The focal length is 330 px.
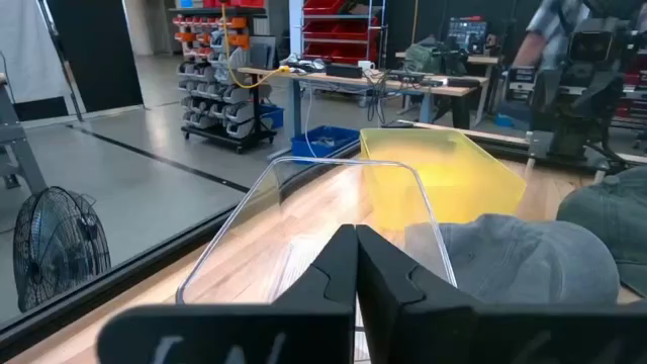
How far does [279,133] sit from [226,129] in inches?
27.55

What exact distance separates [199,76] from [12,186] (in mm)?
1673

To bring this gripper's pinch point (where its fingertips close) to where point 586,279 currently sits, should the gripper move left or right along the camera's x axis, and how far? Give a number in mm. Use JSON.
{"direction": "right", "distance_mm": 200}

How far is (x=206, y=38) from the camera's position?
3.009 metres

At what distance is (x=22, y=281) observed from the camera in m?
1.161

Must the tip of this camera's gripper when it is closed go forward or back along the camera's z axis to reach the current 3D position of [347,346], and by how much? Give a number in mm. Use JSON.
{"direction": "back", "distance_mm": 72}

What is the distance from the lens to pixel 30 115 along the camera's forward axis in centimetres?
375.5

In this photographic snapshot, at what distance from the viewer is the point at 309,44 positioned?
5.293 metres

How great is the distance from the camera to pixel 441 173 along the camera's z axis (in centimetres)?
59.8

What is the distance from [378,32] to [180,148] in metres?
3.166

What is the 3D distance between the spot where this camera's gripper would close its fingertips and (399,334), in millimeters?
50

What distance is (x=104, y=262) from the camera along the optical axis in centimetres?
108.9

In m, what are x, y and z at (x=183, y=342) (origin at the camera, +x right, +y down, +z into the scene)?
(-0.015, 0.017, 0.035)

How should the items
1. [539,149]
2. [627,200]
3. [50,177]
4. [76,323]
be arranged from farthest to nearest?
1. [50,177]
2. [539,149]
3. [627,200]
4. [76,323]

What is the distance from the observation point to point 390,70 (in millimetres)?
2354

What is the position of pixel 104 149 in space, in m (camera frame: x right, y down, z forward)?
(-2.208, -0.358, 3.232)

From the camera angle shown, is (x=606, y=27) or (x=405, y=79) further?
(x=405, y=79)

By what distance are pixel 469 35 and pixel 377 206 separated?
182.83 inches

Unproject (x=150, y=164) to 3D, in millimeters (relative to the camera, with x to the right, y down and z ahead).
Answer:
(-1571, -185, 2903)

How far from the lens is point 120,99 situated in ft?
14.914

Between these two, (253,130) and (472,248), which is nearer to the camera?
(472,248)

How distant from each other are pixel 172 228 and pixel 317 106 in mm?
2817

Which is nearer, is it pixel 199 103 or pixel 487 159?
pixel 487 159

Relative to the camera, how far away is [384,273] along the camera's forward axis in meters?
0.070

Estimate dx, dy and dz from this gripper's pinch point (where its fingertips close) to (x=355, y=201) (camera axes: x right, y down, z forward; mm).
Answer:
(34, 6, 385)

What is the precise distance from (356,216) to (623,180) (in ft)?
1.066

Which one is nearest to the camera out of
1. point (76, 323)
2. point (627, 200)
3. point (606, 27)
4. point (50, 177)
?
point (76, 323)
